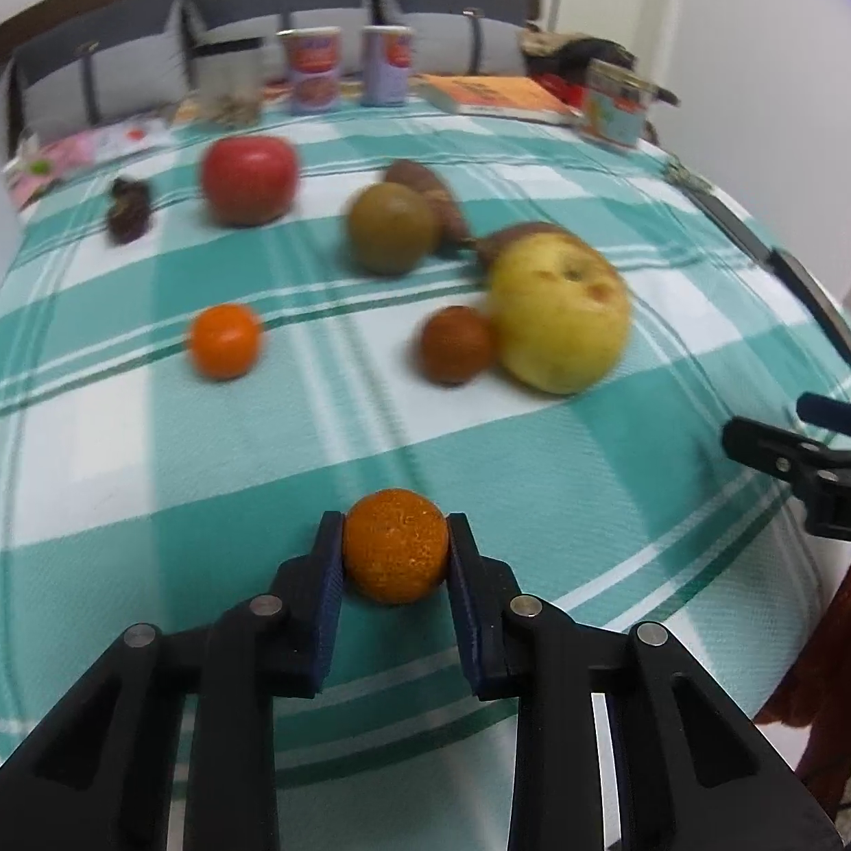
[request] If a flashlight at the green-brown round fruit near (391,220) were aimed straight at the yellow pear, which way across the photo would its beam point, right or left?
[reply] right
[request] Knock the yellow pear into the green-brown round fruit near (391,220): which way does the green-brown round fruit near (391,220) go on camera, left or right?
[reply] left
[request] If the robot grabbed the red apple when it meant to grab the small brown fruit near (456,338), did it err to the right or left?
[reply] left
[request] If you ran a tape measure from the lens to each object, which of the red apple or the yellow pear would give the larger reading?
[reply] the red apple
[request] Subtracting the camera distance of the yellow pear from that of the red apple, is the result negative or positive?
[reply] positive
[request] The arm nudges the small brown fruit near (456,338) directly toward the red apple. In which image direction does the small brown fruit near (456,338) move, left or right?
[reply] left
